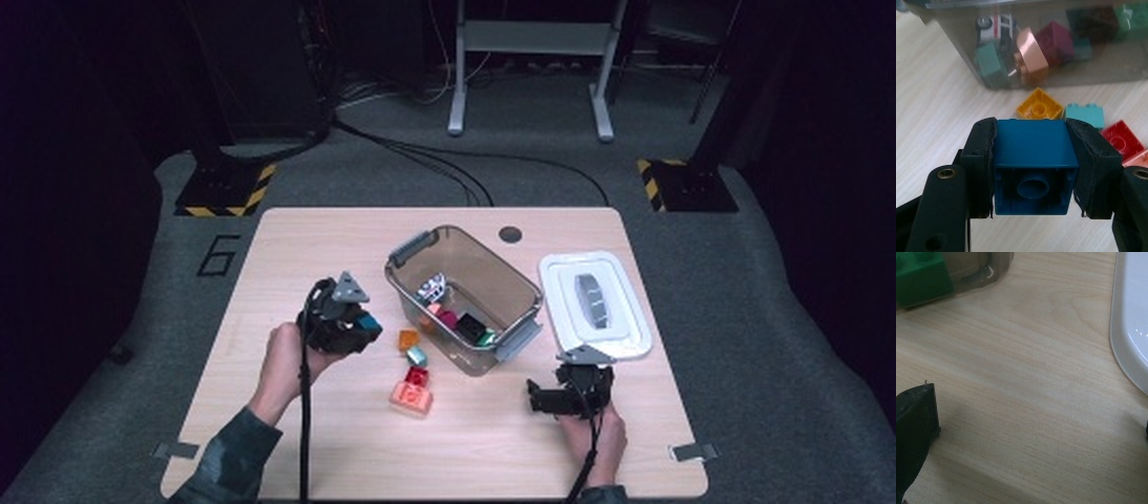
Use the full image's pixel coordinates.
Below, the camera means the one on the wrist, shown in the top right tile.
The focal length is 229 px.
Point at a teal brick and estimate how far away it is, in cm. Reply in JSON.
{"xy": [1086, 113], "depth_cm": 19.4}
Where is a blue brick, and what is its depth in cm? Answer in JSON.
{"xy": [1032, 160], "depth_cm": 8.8}
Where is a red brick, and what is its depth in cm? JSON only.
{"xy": [1121, 138], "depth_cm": 19.4}
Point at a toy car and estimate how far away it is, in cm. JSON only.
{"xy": [996, 25], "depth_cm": 14.4}
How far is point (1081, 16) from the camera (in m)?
0.136
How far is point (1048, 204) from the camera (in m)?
0.100
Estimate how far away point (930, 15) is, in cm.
12.5
